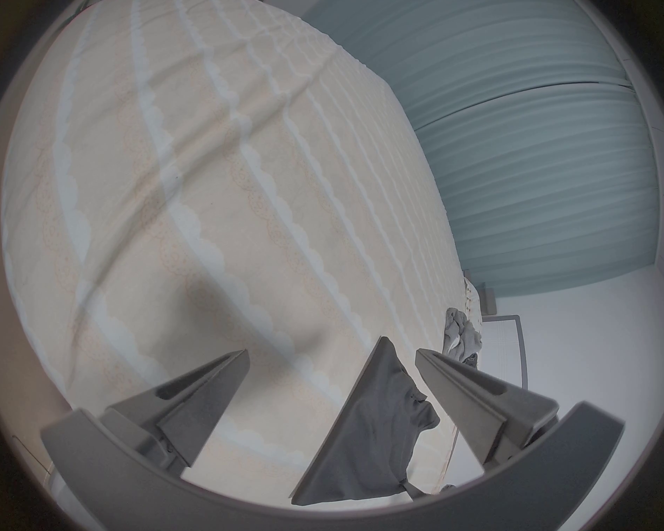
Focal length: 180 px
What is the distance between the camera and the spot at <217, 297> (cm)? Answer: 10.8
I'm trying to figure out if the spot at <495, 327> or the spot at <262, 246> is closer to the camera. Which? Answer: spot at <262, 246>
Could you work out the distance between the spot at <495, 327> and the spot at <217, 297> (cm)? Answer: 183.6
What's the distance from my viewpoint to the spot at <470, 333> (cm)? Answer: 52.2
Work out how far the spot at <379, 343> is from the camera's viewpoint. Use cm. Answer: 22.5
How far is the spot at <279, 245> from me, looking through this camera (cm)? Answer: 15.2
